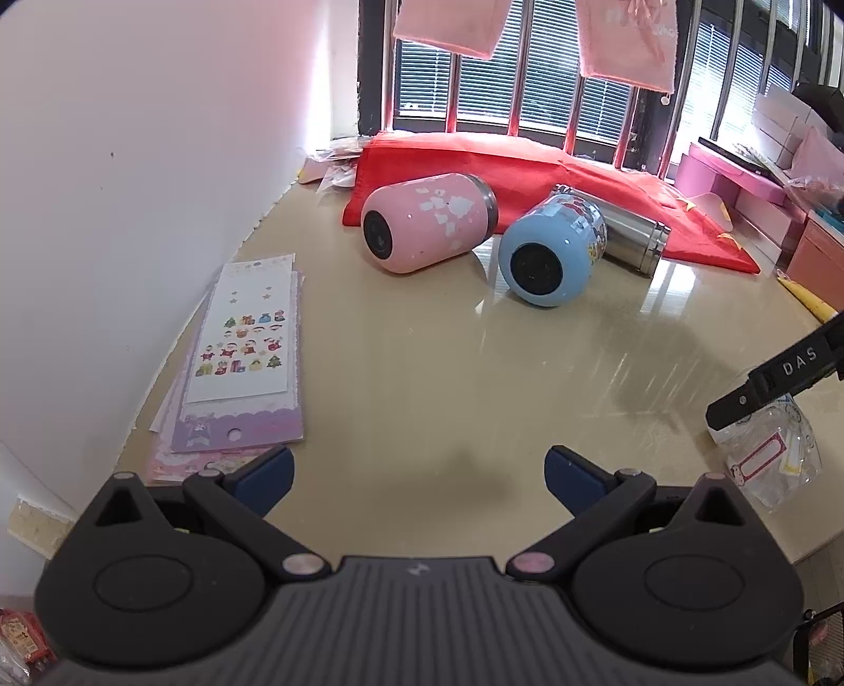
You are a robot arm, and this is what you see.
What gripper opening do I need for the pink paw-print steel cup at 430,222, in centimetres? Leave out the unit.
7.8
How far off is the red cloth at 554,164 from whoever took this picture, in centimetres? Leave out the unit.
54.9
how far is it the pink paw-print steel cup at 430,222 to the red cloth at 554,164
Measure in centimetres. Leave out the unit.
36.4
